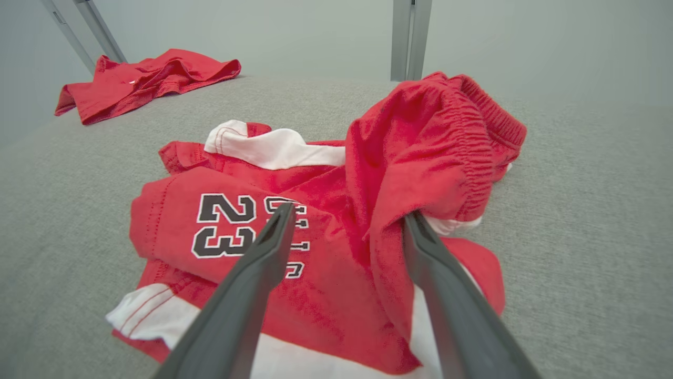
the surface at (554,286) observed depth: 14 cm
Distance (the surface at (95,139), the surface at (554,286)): 46 cm
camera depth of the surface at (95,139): 31 cm
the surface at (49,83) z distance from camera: 75 cm
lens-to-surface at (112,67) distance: 44 cm
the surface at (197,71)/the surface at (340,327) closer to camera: the surface at (340,327)
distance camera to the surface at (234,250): 14 cm
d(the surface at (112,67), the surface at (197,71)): 16 cm
